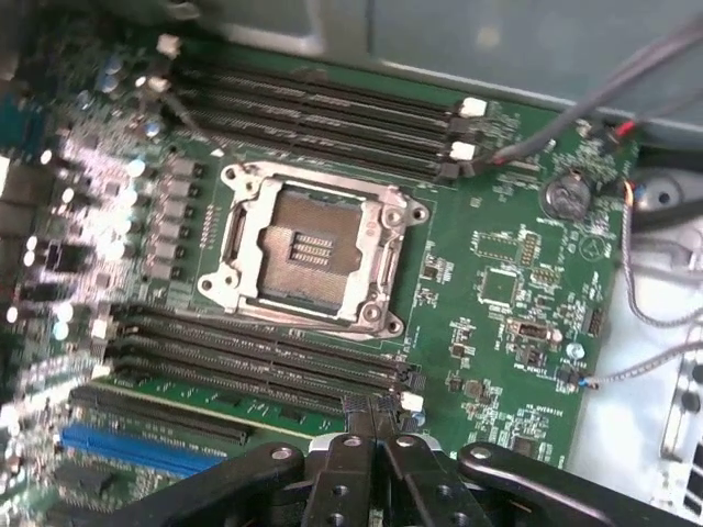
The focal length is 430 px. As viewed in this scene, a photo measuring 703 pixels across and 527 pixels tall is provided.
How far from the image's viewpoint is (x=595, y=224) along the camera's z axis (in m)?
0.207

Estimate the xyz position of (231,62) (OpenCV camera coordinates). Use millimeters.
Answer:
(-59, -103, 214)

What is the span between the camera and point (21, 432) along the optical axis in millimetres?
221

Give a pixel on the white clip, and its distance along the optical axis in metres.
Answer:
(412, 402), 0.193 metres

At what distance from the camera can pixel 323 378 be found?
209mm

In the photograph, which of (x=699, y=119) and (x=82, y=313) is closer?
(x=699, y=119)

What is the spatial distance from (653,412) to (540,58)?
18.5 centimetres

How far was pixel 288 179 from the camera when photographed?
211mm

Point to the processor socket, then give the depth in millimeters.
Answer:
[313, 253], 211 millimeters

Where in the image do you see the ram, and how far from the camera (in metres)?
(264, 389), 0.213 metres

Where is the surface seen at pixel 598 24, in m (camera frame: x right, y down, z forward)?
(0.085, -0.084, 0.146)

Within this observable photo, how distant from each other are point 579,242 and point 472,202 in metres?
0.055

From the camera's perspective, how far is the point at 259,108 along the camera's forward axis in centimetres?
21.2

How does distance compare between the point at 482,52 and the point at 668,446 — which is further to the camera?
the point at 668,446

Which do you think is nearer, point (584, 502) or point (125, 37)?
point (584, 502)

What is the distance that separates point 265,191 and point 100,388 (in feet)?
0.427

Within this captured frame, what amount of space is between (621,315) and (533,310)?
49 millimetres

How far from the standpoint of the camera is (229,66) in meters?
0.214

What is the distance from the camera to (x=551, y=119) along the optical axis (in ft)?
0.682

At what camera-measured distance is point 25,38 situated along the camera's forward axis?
0.207 metres
